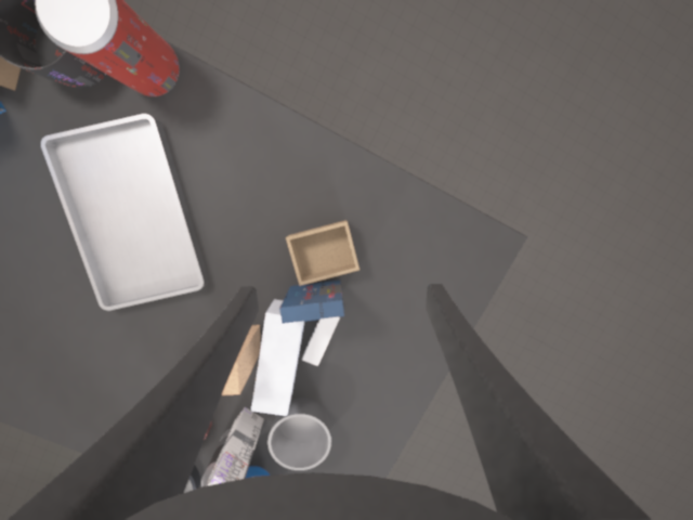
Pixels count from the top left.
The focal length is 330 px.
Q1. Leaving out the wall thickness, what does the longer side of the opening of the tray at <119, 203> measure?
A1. 21 cm.

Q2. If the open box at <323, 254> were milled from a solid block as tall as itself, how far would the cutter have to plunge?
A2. 3 cm.

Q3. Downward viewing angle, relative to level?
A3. 80 degrees.

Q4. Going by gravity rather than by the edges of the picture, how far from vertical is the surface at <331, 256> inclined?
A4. 90 degrees.

